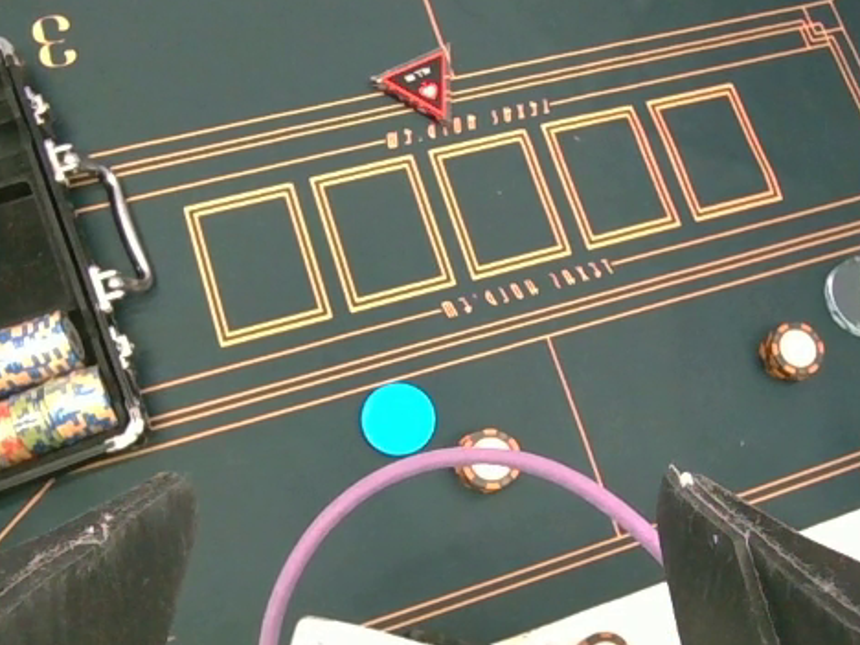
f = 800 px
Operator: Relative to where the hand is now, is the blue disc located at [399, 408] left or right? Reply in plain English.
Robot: Should be left.
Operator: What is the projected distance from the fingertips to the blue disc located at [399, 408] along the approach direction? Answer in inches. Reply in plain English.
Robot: It's 10.3 inches.
